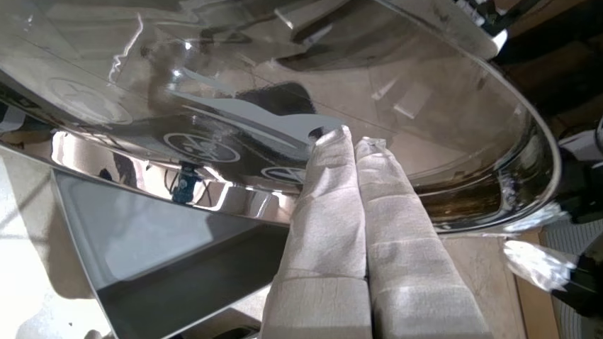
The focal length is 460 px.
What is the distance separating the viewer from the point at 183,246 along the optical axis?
88.6cm

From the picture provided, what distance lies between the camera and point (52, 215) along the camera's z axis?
782mm

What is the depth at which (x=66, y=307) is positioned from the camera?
30.54 inches

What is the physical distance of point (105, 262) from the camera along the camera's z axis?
2.664 feet

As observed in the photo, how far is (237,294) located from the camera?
609 millimetres

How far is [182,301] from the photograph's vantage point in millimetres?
647

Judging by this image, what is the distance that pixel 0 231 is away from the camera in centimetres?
74.4

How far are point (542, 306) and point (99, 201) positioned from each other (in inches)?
48.99

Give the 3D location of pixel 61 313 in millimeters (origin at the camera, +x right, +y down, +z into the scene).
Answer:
(-400, 239, 771)

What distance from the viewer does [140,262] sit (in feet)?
2.758

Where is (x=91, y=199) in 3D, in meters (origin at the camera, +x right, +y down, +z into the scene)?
(-0.372, 0.053, 0.823)

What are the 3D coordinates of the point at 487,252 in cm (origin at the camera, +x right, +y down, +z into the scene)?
(54.6, 24.4, 134.0)

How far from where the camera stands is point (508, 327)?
4.362 ft
